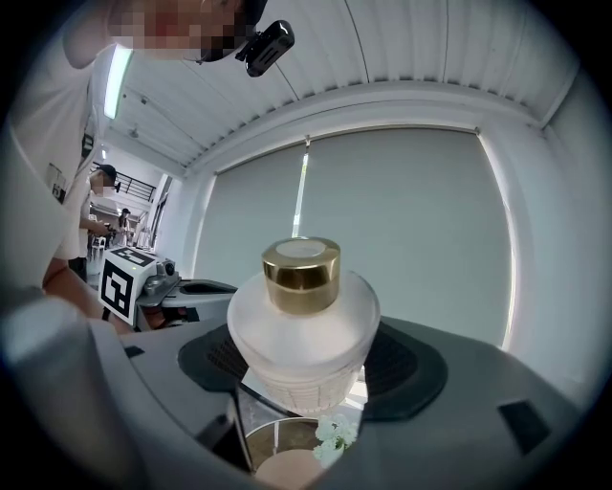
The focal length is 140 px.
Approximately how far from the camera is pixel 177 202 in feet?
7.900

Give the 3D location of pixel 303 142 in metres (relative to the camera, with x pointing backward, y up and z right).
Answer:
(-1.426, 1.141, -0.041)

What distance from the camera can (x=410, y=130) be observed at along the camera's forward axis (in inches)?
38.31

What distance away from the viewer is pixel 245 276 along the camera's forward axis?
1.428m

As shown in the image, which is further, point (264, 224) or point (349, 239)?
point (264, 224)

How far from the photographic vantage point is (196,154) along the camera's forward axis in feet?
6.886

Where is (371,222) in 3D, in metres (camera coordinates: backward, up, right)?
(-1.011, 0.158, 0.474)

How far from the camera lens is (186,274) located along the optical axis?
1.871 meters

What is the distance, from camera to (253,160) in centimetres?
177.5

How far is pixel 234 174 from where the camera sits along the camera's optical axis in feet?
6.289

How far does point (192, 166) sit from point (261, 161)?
5.963 feet

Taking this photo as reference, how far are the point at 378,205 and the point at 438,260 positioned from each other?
58.4 cm

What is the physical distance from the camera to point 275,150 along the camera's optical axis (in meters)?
1.598

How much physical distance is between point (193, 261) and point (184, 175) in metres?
2.053

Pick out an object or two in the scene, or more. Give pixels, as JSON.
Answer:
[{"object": "gold cap", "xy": [303, 275]}, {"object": "bottle", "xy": [304, 340]}]

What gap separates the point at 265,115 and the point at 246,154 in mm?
597

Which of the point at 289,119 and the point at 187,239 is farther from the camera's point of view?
the point at 187,239

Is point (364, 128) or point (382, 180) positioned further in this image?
point (364, 128)
